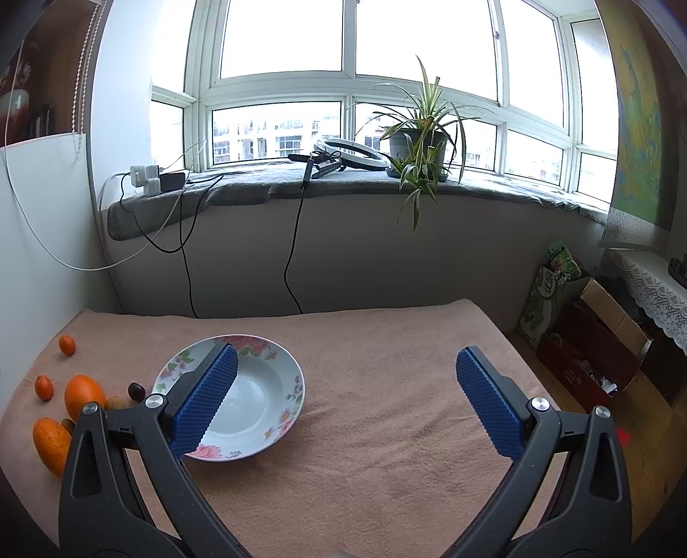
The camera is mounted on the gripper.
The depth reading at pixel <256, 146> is 112 cm.
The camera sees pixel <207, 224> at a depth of 46 cm.
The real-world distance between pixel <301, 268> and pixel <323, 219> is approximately 11 cm.
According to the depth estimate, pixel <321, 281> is 54 cm from the camera.
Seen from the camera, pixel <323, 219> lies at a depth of 49 cm.
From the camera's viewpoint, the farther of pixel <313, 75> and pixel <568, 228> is pixel <313, 75>.
